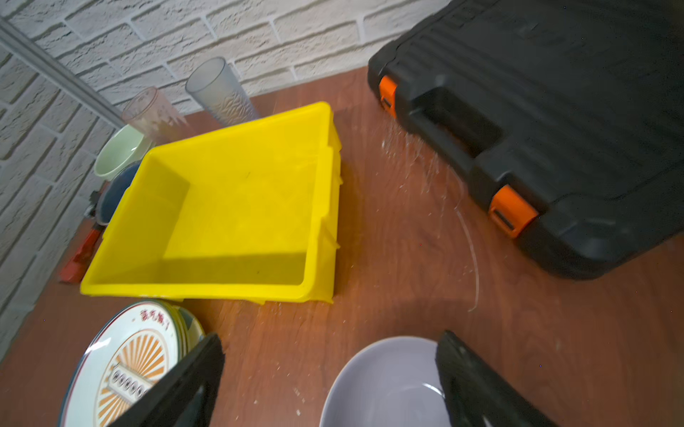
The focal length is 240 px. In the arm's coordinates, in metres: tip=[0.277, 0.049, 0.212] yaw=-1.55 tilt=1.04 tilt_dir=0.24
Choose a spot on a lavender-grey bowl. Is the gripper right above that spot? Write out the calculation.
Lavender-grey bowl: at (388, 384)
Spot straight below the gripper: (382, 352)
Gap right in the picture ≈ -0.003 m
Gap up in the picture ≈ -0.026 m
Picture right, in the arm's axes = (cos(yaw), sin(yaw)) = (cos(-1.55), sin(-1.55)) = (0.021, -1.000)
Picture up, in the arm's axes = (-sin(yaw), cos(yaw)) = (1.000, 0.021)
Move = gap right × picture right + gap up × picture up = -0.003 × (0.021, -1.000) + (-0.026) × (1.000, 0.021) = (-0.026, 0.002) m
Target = tip + move = (0.277, 0.049) + (-0.026, 0.002) = (0.251, 0.051) m
Length of the move = √((-0.026)² + 0.002²) = 0.026 m
Lined up (within 0.02 m)? 0.026 ≥ 0.02, so no
